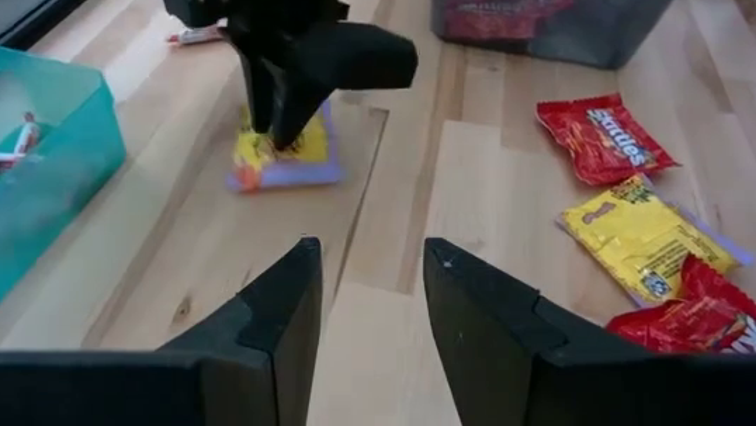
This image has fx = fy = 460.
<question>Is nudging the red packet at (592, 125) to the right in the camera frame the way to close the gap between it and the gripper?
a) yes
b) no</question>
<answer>b</answer>
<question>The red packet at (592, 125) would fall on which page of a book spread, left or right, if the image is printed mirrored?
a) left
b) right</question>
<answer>a</answer>
